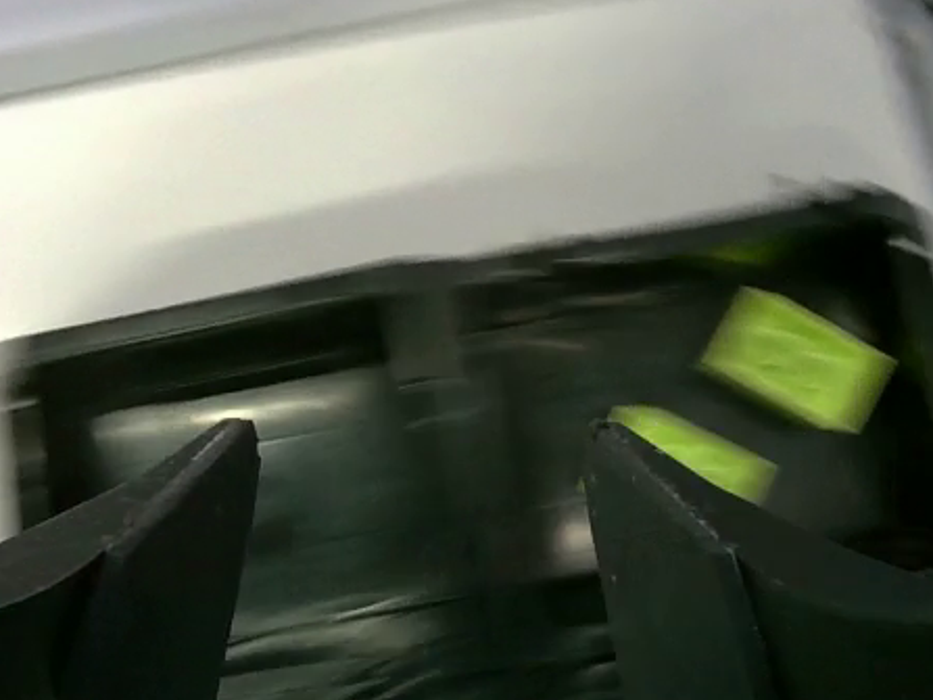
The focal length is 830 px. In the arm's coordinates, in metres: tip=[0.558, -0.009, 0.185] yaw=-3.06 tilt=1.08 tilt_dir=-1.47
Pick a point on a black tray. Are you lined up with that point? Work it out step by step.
Black tray: at (420, 675)
Going straight down, the gripper lands at: (437, 465)
Offset right in the image ≈ -0.005 m
Offset up in the image ≈ -0.057 m
Image right, in the arm's axes = (cos(yaw), sin(yaw)) = (cos(-3.06), sin(-3.06)) = (-0.997, -0.082)
Image up, in the arm's axes = (-sin(yaw), cos(yaw)) = (0.082, -0.997)
Move = offset right × image right + offset up × image up = -0.005 × (-0.997, -0.082) + (-0.057) × (0.082, -0.997) = (0.000, 0.057) m
New position = tip + move = (0.558, -0.009) + (0.000, 0.057) = (0.558, 0.048) m
Distance to move = √(0.000² + 0.057²) = 0.057 m
Lined up (within 0.02 m)? 0.057 ≥ 0.02, so no
